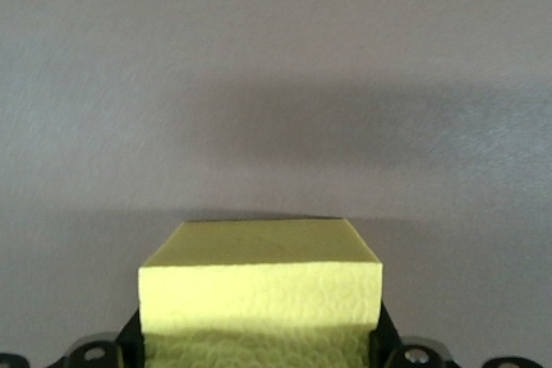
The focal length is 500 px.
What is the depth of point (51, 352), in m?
0.179
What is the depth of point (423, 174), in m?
0.188
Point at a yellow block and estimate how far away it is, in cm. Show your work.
Position in the image: (260, 311)
Edges: (143, 329), (371, 329)
Apparent span = 371 − 143 = 228 px
Physical span ≈ 5.5 cm
Depth = focal length × physical span ÷ apparent span = 500 × 5.5 ÷ 228 = 12.1 cm
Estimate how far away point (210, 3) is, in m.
0.179
